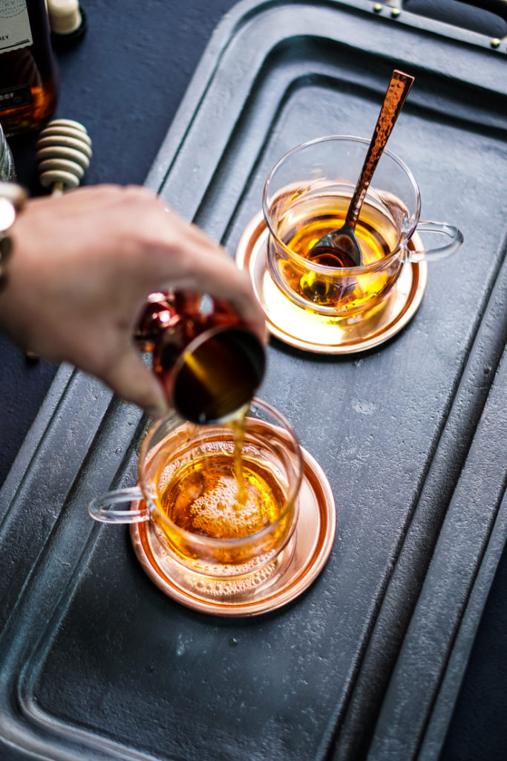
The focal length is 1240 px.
- Depth to the metal stirring spoon at pixel (345,235), please. No need to be exact. Answer in a sentence.
- The depth is 74 centimetres.
- what is distance of the glass cup rim at pixel (215,539) to the camera
No need to be exact. Tell me briefly.
- About 62 centimetres from the camera.
- how far behind the glass cup at pixel (216,493), depth-wise, is pixel (162,53)? No need to be exact. Answer in a sentence.
- Pixel (162,53) is 16 centimetres farther back.
